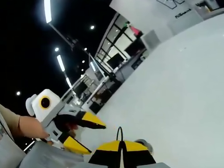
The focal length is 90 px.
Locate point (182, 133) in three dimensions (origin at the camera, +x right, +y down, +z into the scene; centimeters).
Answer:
(10.4, 7.1, 9.7)

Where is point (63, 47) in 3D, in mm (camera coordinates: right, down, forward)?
(-1543, -1168, 2560)

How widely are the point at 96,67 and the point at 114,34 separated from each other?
302.8 centimetres

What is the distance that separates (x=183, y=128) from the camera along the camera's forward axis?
10.2cm

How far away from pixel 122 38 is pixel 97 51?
1.52 m

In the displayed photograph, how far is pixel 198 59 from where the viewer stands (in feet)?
0.61

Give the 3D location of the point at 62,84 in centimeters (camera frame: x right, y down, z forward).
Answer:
(-232.9, -5.2, 398.4)

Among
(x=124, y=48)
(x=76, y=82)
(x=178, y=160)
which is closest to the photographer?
(x=178, y=160)

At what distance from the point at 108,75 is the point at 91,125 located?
56.6 cm

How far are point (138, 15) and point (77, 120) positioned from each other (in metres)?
2.19

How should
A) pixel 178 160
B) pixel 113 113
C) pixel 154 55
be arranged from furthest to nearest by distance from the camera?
1. pixel 154 55
2. pixel 113 113
3. pixel 178 160

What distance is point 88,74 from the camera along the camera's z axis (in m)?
4.68

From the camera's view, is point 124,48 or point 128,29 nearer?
point 128,29

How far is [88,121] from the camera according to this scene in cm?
16.5

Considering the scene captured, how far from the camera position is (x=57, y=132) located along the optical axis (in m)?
0.15

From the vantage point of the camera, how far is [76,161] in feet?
0.77

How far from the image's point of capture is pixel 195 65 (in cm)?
18.2

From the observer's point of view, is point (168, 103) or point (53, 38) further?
point (53, 38)

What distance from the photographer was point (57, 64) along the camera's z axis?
2.90 m

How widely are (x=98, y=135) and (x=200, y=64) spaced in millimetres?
410

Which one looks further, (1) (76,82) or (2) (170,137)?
(1) (76,82)

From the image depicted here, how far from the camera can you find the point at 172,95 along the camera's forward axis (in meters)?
0.19

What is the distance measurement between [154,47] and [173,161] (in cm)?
168.3
